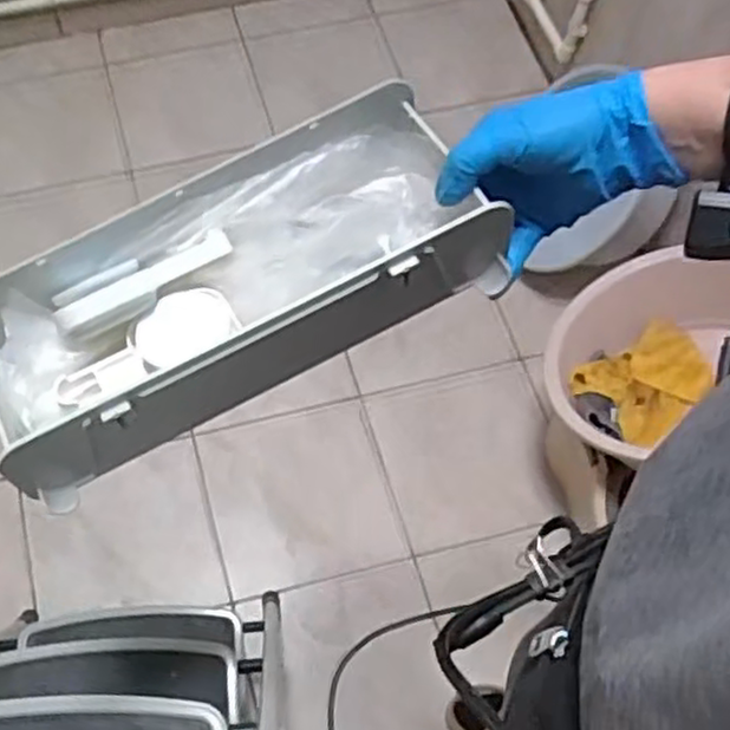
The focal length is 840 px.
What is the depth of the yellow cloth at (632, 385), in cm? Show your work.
Endpoints: (595, 426), (689, 333)
Actual size ≈ 18.0 cm
Apparent size = √((689 - 595)² + (426 - 333)²) = 132 px
Depth = focal length × actual size / apparent size = 840 × 18.0 / 132 = 114.5 cm
